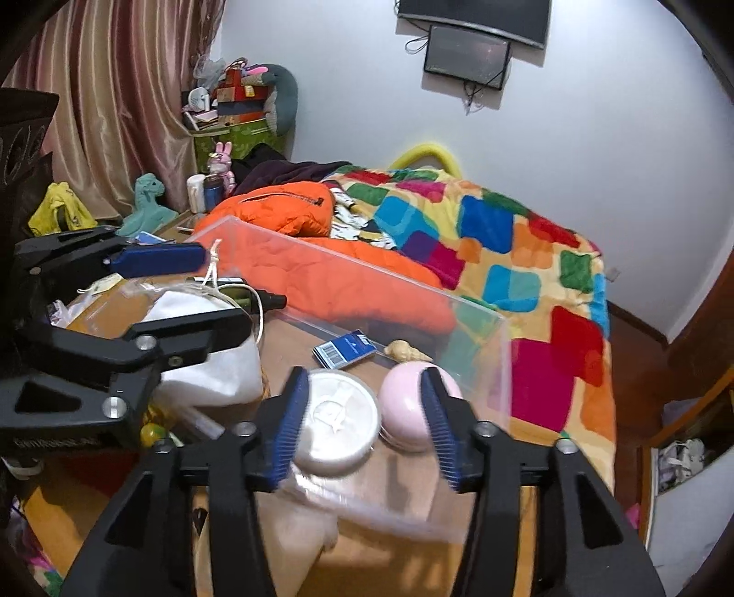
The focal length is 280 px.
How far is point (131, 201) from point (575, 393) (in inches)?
84.19

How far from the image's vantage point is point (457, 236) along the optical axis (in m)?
0.633

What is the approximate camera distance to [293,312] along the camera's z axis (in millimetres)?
255

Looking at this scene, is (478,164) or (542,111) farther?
(478,164)

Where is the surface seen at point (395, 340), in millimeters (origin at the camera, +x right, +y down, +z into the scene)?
(28, 30, 233)

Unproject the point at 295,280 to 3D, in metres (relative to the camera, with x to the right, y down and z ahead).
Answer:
(-0.056, -0.021, 0.238)

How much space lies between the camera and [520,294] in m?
0.510

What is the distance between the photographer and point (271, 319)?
0.247 meters

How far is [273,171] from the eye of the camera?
83.4 centimetres

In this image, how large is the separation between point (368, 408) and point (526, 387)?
0.330m

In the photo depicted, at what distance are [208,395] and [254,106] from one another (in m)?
1.765

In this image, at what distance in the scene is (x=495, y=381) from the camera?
15.4 centimetres

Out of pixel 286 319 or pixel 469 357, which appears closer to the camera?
pixel 469 357

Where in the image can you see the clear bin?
(477, 316)

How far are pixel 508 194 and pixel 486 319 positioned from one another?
1.444 metres

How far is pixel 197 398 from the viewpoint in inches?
4.74

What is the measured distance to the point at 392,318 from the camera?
22.3 cm

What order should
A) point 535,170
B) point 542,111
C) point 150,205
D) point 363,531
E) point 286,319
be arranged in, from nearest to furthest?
1. point 363,531
2. point 286,319
3. point 542,111
4. point 535,170
5. point 150,205
